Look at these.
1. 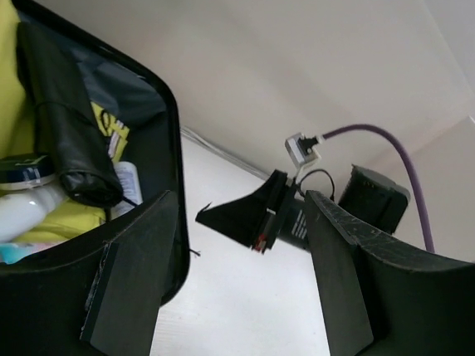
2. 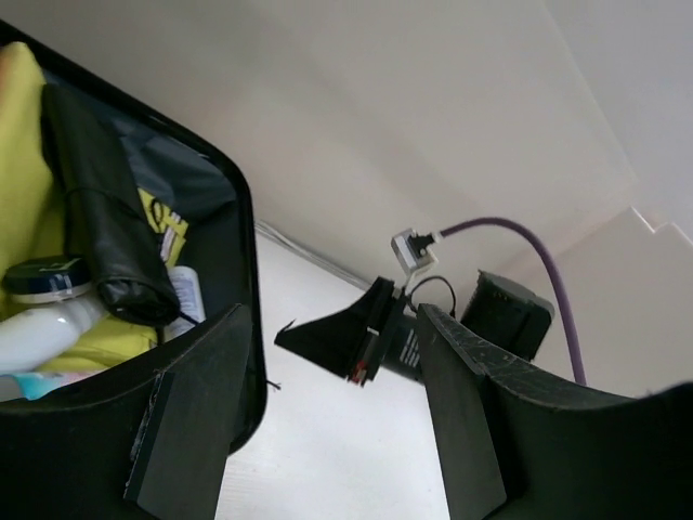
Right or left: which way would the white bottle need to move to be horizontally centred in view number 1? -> right
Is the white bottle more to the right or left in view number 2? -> left
